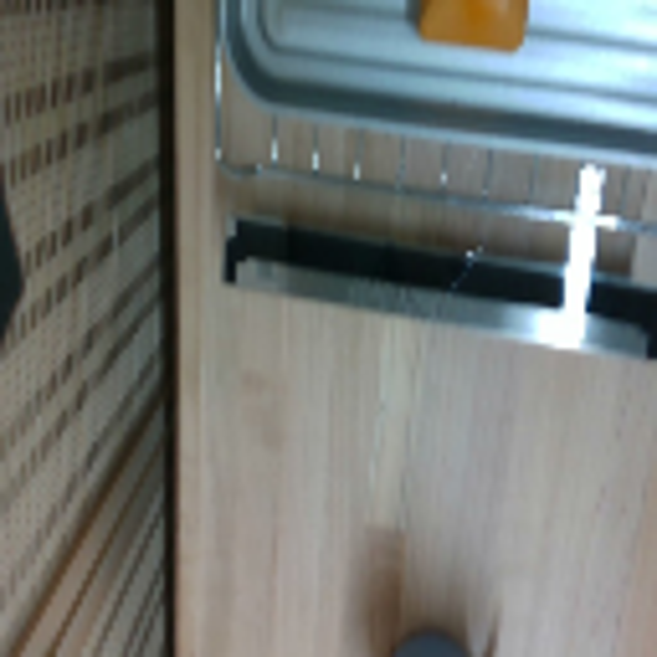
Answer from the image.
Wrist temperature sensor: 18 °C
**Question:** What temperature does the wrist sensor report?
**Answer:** The wrist sensor reports a temperature of 18 °C.

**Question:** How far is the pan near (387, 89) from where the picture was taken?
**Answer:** 32.6 cm, roughly.

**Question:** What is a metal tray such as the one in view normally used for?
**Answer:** Holding or baking food.

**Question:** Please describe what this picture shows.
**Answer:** The picture shows a blurry view of a light wooden surface with a metal tray holding an orange item, a wire rack, a dark piece with a shiny metallic strip, and a woven-looking patterned surface along the left side.

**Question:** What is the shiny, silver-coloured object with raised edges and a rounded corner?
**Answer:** It is a metal tray.

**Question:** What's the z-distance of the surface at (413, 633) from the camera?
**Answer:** Roughly 48.8 cm.

